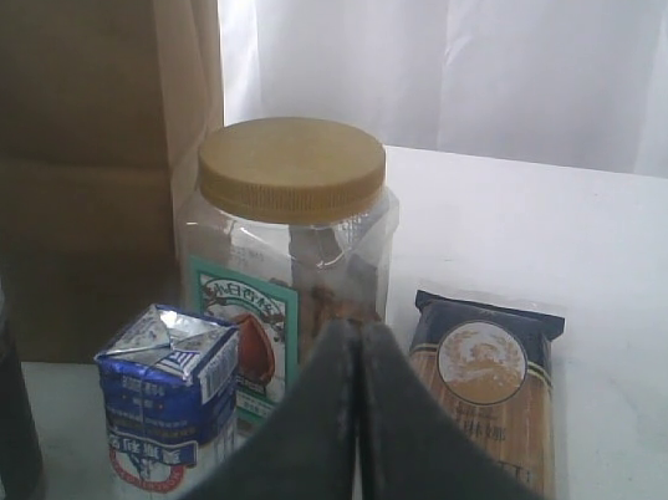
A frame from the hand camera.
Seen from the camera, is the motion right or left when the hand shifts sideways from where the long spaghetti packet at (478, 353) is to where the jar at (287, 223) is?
Left

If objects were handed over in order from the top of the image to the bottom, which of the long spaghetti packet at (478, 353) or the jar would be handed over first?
The jar

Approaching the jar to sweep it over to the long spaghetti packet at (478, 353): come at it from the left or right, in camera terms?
Left

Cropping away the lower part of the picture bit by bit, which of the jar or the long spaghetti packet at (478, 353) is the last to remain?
The jar

